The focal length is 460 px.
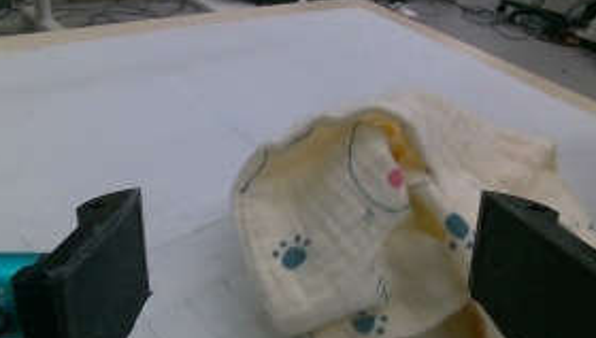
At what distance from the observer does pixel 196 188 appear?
0.831ft

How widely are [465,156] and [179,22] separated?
0.313 m

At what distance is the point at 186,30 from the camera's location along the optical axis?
1.418 ft

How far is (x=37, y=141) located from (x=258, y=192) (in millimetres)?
153

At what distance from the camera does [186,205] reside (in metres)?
0.241

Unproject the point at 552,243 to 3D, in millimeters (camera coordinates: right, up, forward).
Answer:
(42, -12, 79)

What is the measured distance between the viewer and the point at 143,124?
29.4 centimetres

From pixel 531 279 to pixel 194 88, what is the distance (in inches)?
11.75

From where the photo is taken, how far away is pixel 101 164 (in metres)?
0.253

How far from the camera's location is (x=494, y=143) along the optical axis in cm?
26.9

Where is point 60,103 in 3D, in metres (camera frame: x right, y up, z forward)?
(-0.155, 0.043, 0.293)

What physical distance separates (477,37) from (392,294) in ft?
10.198

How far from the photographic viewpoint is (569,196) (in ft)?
0.887

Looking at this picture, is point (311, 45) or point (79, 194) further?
point (311, 45)

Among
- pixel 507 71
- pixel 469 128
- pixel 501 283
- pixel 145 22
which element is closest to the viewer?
pixel 501 283

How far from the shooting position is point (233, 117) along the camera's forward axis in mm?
322

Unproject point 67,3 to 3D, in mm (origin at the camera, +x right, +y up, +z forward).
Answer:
(-1076, 773, 2113)

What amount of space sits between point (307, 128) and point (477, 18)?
11.596 ft

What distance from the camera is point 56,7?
81.07 inches

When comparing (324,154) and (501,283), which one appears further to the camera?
(324,154)

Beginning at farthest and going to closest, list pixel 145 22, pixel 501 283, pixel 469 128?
pixel 145 22
pixel 469 128
pixel 501 283

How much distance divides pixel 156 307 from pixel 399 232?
105 millimetres

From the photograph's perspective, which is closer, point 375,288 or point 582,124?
point 375,288
